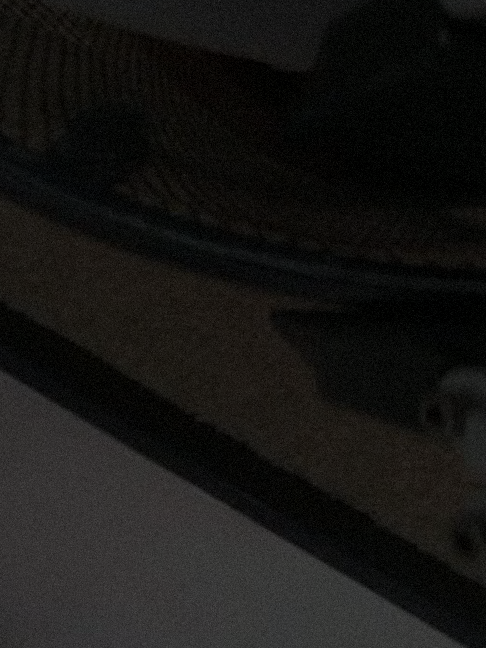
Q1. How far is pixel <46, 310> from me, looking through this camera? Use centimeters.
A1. Looks like 40cm.

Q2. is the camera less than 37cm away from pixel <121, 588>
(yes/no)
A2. yes

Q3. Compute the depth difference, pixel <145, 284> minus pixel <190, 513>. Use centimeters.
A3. Looks like 7cm.

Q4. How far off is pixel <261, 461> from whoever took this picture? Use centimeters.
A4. It's about 39cm away.

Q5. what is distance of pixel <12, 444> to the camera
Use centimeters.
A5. It's 31cm away.

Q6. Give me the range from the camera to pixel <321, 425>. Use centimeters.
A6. Maybe 38cm.

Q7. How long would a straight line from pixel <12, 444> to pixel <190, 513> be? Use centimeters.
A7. roughly 8cm

